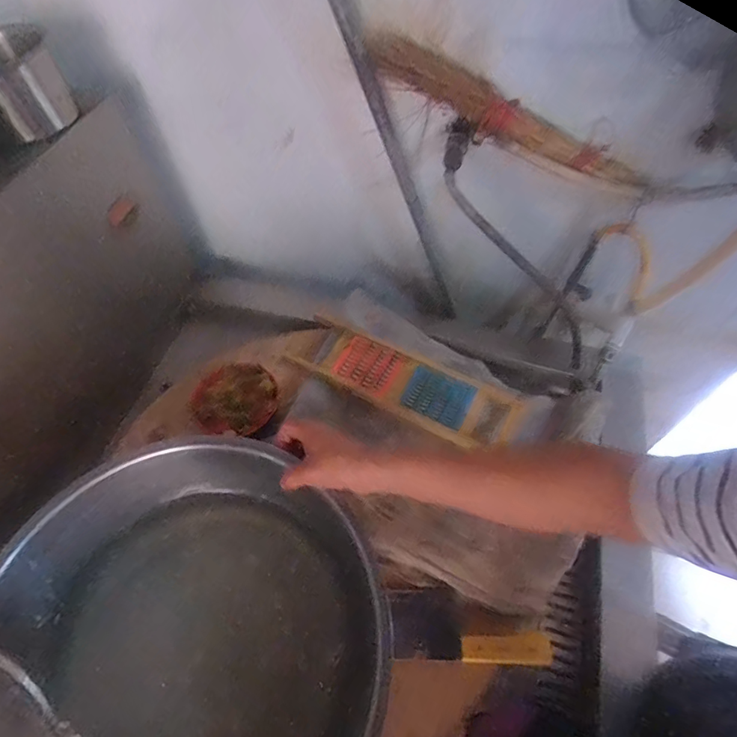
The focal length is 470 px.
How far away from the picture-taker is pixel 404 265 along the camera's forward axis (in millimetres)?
820

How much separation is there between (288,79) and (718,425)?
161.9cm

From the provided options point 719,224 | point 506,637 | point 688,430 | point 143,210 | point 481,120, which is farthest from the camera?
point 688,430

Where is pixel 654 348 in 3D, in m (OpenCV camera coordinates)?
(0.535, -0.038, 0.873)

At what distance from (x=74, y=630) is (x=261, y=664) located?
0.632 feet

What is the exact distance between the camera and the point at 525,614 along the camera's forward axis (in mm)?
528

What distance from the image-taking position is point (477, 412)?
2.174 ft

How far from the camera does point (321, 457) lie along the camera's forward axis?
0.45 meters

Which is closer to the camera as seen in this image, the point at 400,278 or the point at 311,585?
the point at 311,585

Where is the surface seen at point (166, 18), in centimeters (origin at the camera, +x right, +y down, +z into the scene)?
(-26.1, -45.3, 60.4)

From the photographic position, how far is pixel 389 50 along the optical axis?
533mm

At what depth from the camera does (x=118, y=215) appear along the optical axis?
2.436 feet

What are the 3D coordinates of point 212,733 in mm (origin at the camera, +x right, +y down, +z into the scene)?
(-155, 362, 462)

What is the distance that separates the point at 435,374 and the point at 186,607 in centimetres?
42.2

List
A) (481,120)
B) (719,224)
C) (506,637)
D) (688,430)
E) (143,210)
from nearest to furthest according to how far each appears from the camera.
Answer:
(506,637)
(481,120)
(719,224)
(143,210)
(688,430)

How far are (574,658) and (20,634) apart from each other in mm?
617

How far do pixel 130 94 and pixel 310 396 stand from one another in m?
0.53

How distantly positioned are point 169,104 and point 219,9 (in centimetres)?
18.2

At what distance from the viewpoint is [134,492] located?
21.27 inches

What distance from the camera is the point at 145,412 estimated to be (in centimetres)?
69.5

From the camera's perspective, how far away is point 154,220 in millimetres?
770

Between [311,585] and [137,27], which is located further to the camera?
[137,27]
